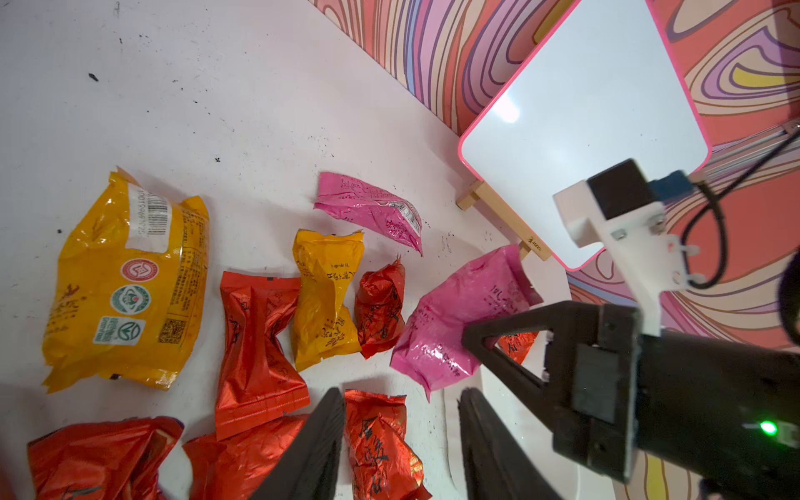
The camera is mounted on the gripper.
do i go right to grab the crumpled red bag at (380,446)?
no
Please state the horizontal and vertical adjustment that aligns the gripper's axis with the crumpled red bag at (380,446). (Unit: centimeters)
1.6cm to the left / 12.9cm down
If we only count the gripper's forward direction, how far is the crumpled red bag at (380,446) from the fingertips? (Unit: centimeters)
5.9cm
